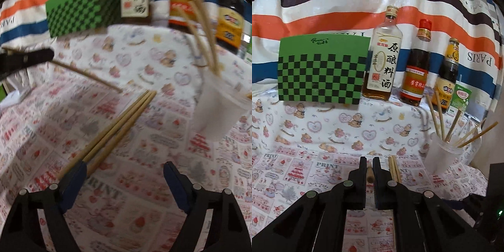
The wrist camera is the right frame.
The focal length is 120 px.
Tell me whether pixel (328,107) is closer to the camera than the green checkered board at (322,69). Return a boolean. false
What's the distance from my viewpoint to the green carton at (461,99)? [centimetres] 32.5 cm
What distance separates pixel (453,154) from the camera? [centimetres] 24.3 cm
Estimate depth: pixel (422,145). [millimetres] 346 mm
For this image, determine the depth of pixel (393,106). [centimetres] 26.6 cm
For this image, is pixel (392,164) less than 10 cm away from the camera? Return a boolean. false
